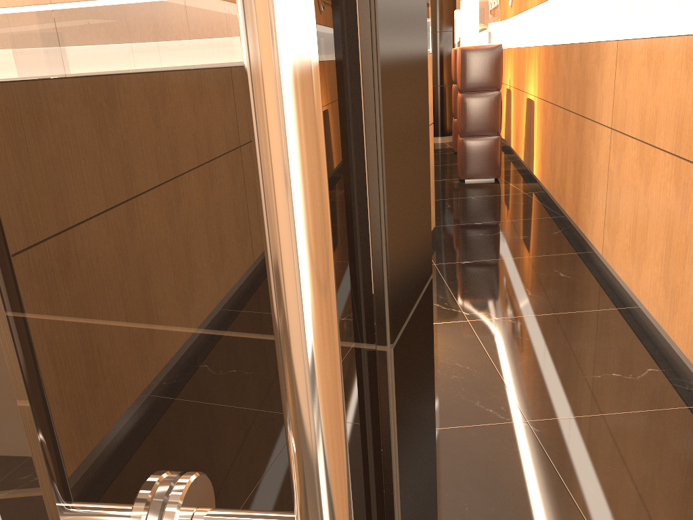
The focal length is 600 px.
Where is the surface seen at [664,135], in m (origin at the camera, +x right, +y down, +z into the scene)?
(1.51, -0.59, 2.86)

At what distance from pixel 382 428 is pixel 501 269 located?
3.16 meters

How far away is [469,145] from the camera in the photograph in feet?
22.4

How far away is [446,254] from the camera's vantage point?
14.9 feet

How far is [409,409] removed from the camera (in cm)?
127

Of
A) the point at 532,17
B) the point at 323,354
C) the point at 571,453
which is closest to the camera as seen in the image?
the point at 323,354

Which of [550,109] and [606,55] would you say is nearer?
[606,55]

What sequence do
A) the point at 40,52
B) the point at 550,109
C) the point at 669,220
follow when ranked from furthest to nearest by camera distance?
1. the point at 550,109
2. the point at 669,220
3. the point at 40,52

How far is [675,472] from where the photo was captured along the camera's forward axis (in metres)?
2.10

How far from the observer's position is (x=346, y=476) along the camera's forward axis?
9.5 inches

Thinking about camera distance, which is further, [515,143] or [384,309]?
[515,143]

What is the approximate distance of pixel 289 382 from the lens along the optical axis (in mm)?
222

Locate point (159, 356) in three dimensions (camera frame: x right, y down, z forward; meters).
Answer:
(-0.08, 0.04, 0.25)

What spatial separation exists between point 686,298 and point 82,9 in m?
2.92

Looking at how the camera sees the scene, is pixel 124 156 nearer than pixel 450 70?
Yes

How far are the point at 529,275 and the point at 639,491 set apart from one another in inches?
83.2

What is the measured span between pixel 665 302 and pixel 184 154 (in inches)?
121

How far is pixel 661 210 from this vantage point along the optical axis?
291 cm

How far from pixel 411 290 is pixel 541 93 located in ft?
18.1

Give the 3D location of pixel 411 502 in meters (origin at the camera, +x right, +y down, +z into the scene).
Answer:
(0.15, 0.54, 1.34)

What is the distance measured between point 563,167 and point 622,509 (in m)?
3.68

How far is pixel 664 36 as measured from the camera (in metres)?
2.85

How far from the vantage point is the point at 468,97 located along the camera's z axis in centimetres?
667
